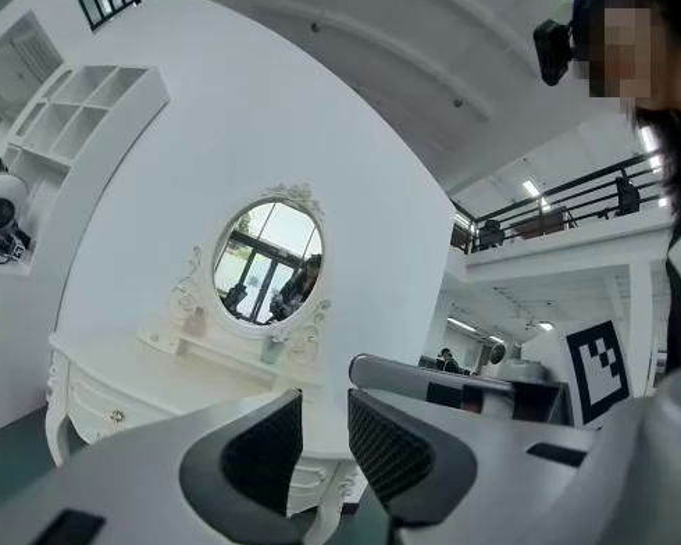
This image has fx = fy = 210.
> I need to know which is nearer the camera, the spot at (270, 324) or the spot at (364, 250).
the spot at (270, 324)
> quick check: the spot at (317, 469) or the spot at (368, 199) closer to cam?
the spot at (317, 469)
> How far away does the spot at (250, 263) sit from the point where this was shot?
about 840 mm
